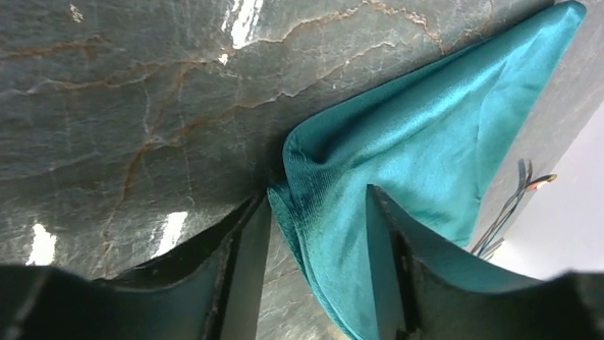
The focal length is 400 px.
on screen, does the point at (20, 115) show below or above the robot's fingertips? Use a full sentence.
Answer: In the photo, the point at (20, 115) is above the robot's fingertips.
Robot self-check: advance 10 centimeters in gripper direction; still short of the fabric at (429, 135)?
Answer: No.
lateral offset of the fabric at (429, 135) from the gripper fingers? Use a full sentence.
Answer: The arm's lateral step to align the jaws with the fabric at (429, 135) is 5.8 centimeters to the right.
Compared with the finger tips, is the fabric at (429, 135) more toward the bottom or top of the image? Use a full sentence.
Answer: The fabric at (429, 135) is nearer the top of the image than the finger tips.
